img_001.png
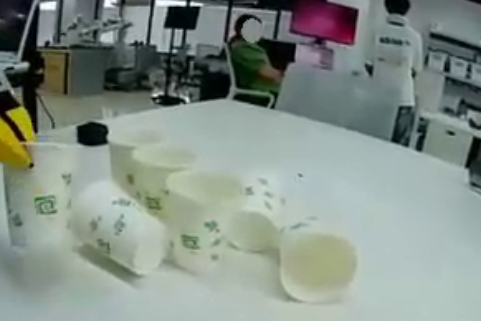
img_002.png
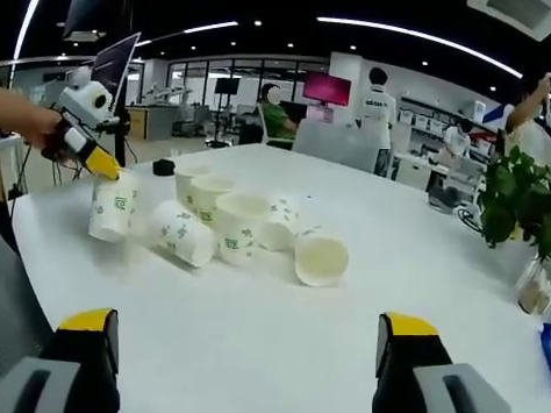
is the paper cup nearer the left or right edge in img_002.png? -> left
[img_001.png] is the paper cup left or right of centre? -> left
